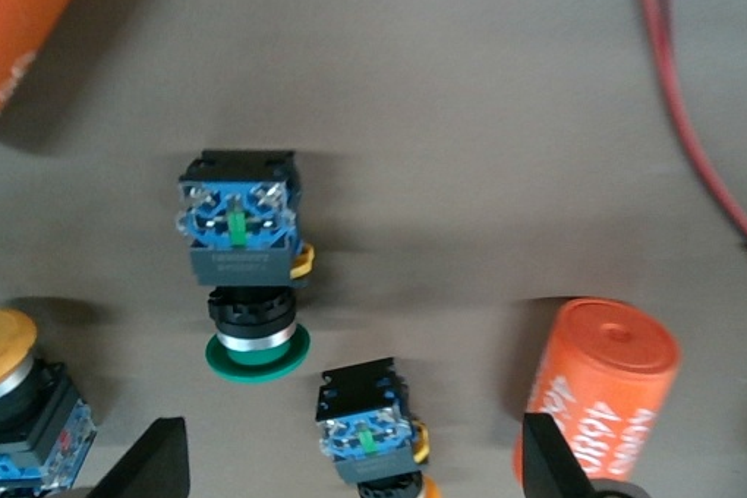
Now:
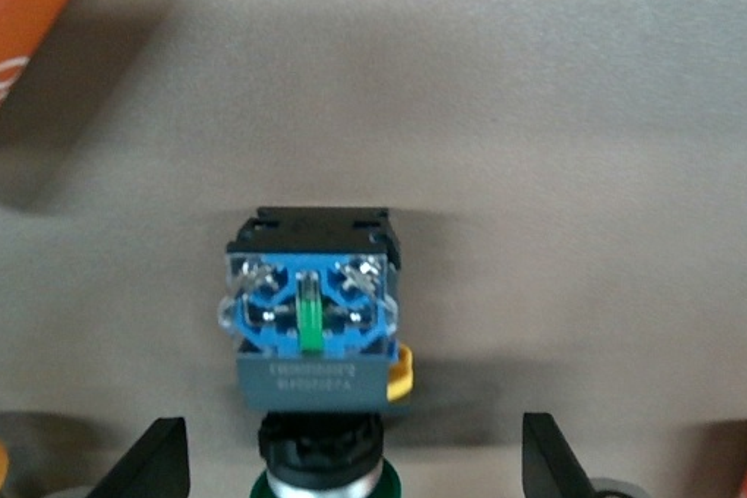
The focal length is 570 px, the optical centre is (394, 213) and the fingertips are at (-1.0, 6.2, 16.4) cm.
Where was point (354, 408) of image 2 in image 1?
[269, 283]
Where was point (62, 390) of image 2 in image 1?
[69, 280]
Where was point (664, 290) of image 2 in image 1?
[493, 206]
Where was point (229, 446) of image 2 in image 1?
[192, 318]
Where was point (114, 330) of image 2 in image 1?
[105, 237]
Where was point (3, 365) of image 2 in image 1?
[25, 263]
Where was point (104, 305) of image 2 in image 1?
[96, 219]
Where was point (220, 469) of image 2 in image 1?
[187, 337]
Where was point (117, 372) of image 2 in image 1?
[109, 267]
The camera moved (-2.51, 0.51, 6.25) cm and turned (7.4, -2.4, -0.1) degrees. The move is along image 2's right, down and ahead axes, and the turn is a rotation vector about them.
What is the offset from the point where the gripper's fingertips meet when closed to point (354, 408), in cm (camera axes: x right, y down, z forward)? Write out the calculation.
In image 1: (269, 283)
Lens distortion: small
Without the rotation = (269, 283) rotated by (-7.4, 2.4, 0.1) degrees = (291, 358)
Shift in x = 291 - 354 = -63 px
Pixels from centre = 291 - 394 = -103 px
Depth = (focal length * move right - pixels from centre * move ahead) / shift = (570 * (-2.51) - (-103) * 6.25) / (-63) = (-1430.7 - (-643.75)) / (-63) = -786.95 / (-63) = 12.5 cm
Right of the camera = (x - centre x) * depth / focal length = (354 - 394) * 12.5 / 570 = -0.9 cm
Down from the camera = (y - centre y) * depth / focal length = (408 - 213) * 12.5 / 570 = 4.3 cm
From the fingertips = (right, down, depth) - fingertips = (-0.9, 4.3, 12.5) - (-1.0, 6.2, 16.4) = (0.1, -1.9, -3.9) cm
If I closed now, would that point be between the fingertips? no
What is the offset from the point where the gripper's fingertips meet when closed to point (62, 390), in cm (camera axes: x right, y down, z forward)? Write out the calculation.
In image 1: (69, 280)
Lens distortion: small
Without the rotation = (69, 280) rotated by (-7.4, 2.4, 0.1) degrees = (93, 353)
Shift in y = 353 - 390 = -37 px
Pixels from centre = 353 - 213 = 140 px
Depth = (focal length * move down - pixels from centre * move ahead) / shift = (570 * 0.51 - 140 * 6.25) / (-37) = (290.7 - 875) / (-37) = -584.3 / (-37) = 15.8 cm
Right of the camera = (x - centre x) * depth / focal length = (62 - 394) * 15.8 / 570 = -9.2 cm
Down from the camera = (y - centre y) * depth / focal length = (390 - 213) * 15.8 / 570 = 4.9 cm
From the fingertips = (right, down, depth) - fingertips = (-9.2, 4.9, 15.8) - (-1.0, 6.2, 16.4) = (-8.2, -1.3, -0.6) cm
If I closed now, would that point be between the fingertips? no
